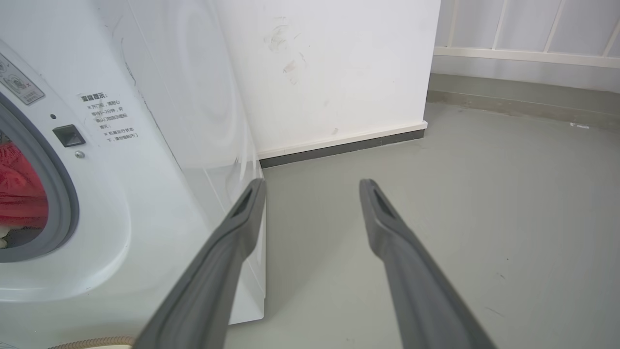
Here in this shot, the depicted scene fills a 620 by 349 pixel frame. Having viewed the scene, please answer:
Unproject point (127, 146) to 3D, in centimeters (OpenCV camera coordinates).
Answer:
(-18.2, -2.6, 23.7)

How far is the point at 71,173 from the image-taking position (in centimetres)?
26.8

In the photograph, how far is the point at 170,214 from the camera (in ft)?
0.970

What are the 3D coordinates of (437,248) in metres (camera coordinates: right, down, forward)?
(0.331, 0.198, 0.611)

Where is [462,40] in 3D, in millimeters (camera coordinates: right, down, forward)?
(801, -685, 1219)

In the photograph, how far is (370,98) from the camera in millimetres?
877

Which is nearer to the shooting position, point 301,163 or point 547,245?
point 547,245

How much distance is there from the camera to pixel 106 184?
281 millimetres

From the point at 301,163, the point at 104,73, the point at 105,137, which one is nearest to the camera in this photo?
the point at 104,73

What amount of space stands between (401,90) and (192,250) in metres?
0.843

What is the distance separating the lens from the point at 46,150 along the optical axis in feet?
0.815

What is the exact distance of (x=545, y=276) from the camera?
0.519 m

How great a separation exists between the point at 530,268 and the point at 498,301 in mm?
129

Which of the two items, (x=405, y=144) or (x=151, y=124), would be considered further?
(x=405, y=144)

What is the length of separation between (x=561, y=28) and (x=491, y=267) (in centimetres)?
119.6

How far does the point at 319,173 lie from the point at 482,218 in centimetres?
52.8

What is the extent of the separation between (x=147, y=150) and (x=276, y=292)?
1.544 ft

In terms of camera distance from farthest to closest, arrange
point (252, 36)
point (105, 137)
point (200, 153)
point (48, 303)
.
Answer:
point (252, 36) → point (48, 303) → point (200, 153) → point (105, 137)

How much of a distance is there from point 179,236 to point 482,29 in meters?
1.538

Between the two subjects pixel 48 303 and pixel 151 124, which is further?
pixel 48 303

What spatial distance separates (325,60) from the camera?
786 millimetres

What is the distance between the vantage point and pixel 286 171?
3.144 ft

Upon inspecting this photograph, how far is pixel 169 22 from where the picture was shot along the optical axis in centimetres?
30.0
